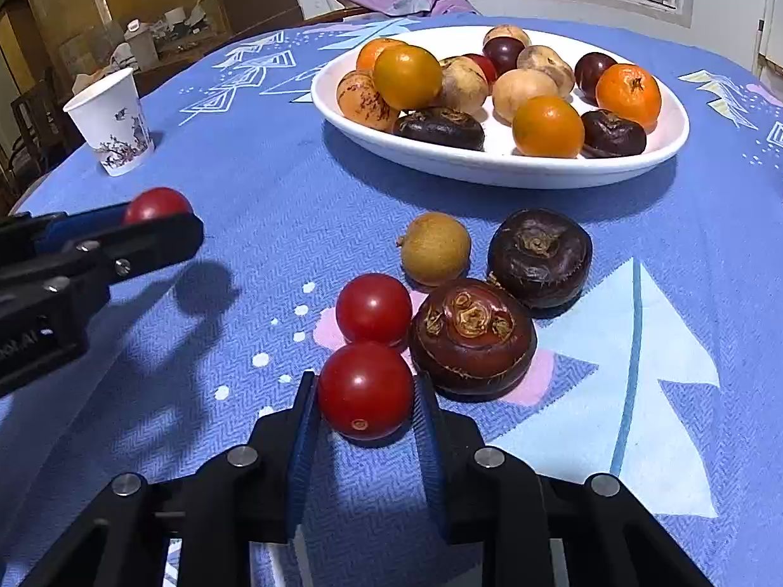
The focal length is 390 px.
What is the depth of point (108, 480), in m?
0.119
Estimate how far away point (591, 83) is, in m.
0.217
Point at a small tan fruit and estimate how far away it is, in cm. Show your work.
Location: (435, 246)
Endpoints: (401, 262), (469, 233)
Size in the image = sqrt((469 - 401)^2 + (262 - 233)^2) = 74 px
Real size: about 2.8 cm
Depth = focal length * real size / size in the image = 390 * 2.8 / 74 = 14.8 cm
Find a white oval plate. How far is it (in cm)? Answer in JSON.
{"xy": [492, 167], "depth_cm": 15.0}
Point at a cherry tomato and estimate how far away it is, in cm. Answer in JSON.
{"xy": [365, 392], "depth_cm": 10.4}
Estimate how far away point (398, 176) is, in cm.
21.0
